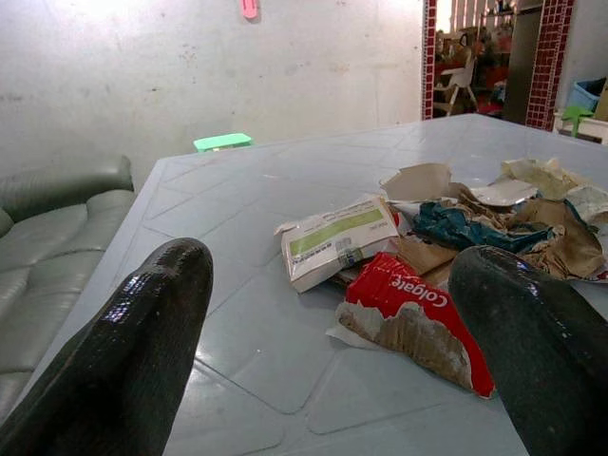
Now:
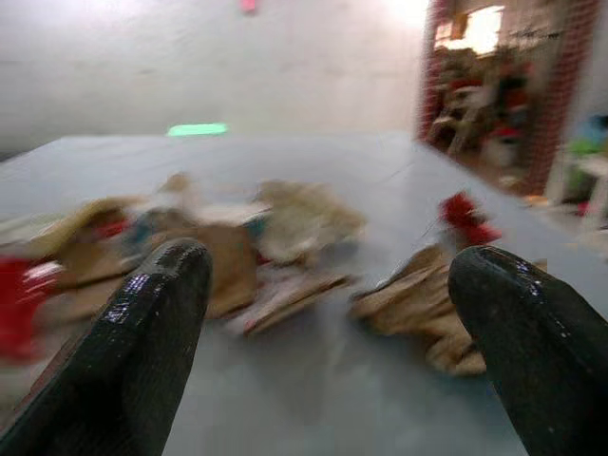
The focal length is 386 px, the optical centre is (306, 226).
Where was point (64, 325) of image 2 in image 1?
hidden
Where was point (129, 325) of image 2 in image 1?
on the gripper
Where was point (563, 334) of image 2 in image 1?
on the gripper
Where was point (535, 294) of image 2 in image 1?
on the gripper
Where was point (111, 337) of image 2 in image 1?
on the gripper
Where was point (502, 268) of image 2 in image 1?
on the gripper
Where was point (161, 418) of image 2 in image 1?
on the gripper
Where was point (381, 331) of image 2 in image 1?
out of view
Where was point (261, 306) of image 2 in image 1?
out of view
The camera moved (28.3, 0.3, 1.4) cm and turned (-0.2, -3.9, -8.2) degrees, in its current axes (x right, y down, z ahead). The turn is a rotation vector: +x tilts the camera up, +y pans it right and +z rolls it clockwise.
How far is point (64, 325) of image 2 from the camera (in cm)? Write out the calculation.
Match in image 1: hidden, so can't triangulate
Depth by eye ≈ 24.8 cm
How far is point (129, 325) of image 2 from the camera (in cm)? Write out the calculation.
Match in image 1: it moves with the camera, so can't triangulate
Depth by eye ≈ 6.4 cm
